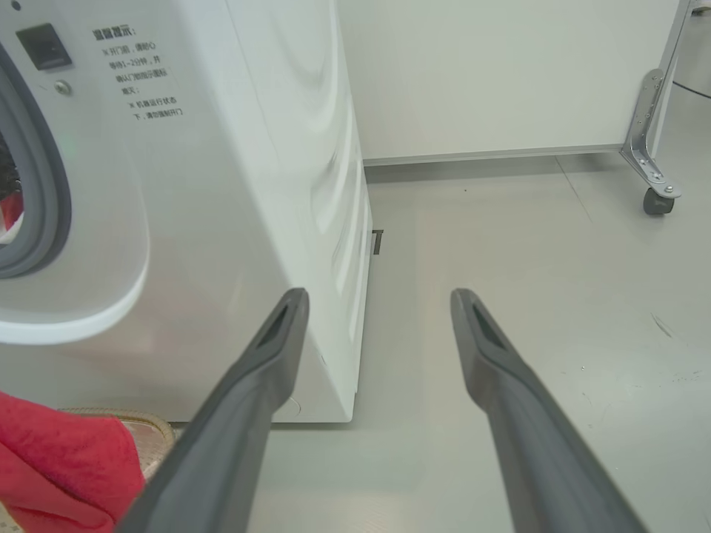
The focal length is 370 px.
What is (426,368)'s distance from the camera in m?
0.55

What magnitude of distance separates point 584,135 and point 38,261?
970mm

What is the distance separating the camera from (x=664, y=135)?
3.199 feet

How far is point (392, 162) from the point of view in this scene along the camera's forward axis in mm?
892

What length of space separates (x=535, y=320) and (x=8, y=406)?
2.138 feet

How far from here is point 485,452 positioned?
1.463 feet

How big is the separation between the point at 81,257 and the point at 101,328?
0.08 m

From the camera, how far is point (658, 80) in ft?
2.36

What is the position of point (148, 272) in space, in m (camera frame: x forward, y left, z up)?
(0.293, 0.168, -0.004)

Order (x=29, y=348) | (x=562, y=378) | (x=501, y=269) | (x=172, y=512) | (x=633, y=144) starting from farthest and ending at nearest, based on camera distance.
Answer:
(x=633, y=144) > (x=501, y=269) > (x=562, y=378) > (x=29, y=348) > (x=172, y=512)

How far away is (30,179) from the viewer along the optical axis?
0.858 feet

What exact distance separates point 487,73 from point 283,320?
2.669ft

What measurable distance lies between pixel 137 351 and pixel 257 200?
0.25 meters

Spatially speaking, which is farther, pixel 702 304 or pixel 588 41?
pixel 588 41

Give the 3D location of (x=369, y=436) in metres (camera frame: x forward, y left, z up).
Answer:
(0.485, -0.018, -0.235)

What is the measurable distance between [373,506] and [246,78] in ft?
1.51

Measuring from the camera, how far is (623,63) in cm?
70.8

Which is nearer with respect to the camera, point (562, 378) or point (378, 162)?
point (562, 378)

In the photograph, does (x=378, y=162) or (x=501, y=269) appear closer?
(x=501, y=269)

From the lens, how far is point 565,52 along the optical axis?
706mm

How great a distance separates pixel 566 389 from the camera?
19.40 inches

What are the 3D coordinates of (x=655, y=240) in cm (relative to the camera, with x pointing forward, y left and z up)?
(68.2, -58.2, 5.2)

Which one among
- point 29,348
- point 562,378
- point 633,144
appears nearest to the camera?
point 29,348
